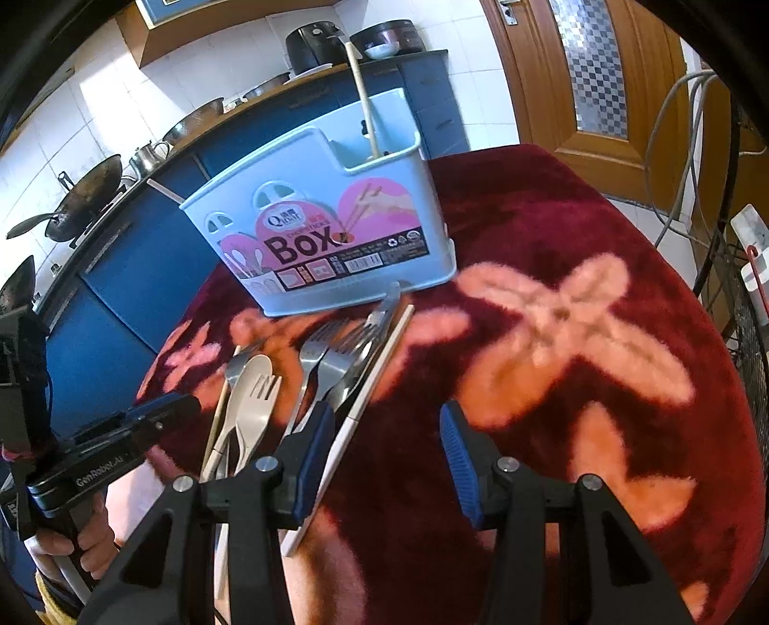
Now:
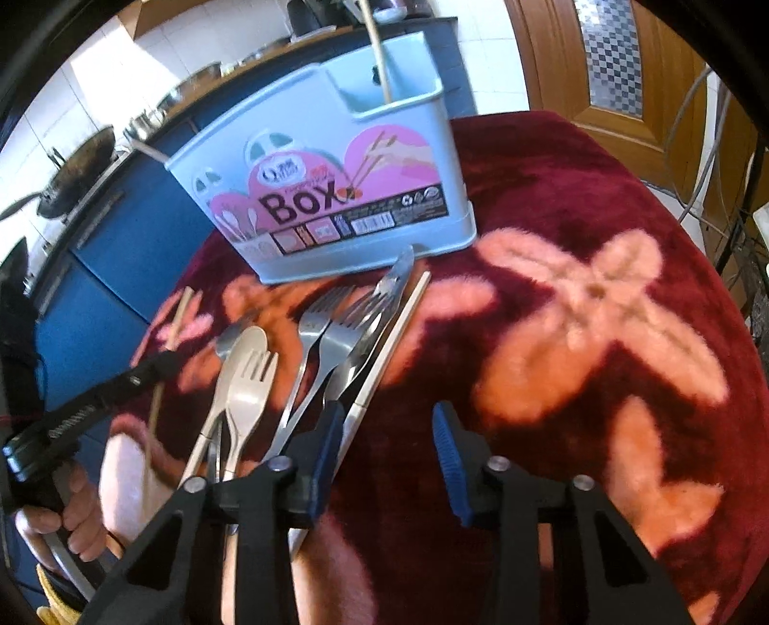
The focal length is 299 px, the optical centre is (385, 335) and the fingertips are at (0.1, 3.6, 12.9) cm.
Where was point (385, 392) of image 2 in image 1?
[374, 407]
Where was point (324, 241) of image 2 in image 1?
[322, 279]
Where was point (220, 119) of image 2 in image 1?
[229, 168]
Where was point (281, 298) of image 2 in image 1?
[284, 329]
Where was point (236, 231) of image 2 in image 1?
[244, 269]
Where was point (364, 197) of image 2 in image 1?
[355, 241]
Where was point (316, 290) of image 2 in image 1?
[315, 322]
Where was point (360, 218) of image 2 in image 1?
[352, 259]
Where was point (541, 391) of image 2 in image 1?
[508, 402]
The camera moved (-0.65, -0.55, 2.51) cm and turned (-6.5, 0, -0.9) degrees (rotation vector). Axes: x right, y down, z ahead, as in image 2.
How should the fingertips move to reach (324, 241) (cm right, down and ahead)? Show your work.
Match in image 1: (322, 279)
Lens distortion: small
Without the rotation = (322, 279) rotated by (6.5, 0, 0.9) degrees = (321, 242)
Shift in x = 321 - 324 = -3 px, too small to triangulate
Estimated depth: about 18.7 cm
Right of the camera: about -4.0 cm
Down from the camera: about -6.2 cm
From the fingertips = (right, down, depth) - fingertips = (-4.0, -6.2, 18.7) - (0.1, 3.6, 12.9) = (-4.1, -9.8, 5.8) cm
If I closed now, would that point be between the fingertips? no
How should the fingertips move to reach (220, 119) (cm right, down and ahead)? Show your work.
Match in image 1: (229, 168)
Lens distortion: too large to triangulate
Estimated depth: about 11.0 cm
Right of the camera: about -8.9 cm
Down from the camera: about -11.6 cm
From the fingertips = (right, down, depth) - fingertips = (-8.9, -11.6, 11.0) - (0.1, 3.6, 12.9) = (-9.0, -15.2, -1.9) cm
If I closed now, would that point be between the fingertips? no
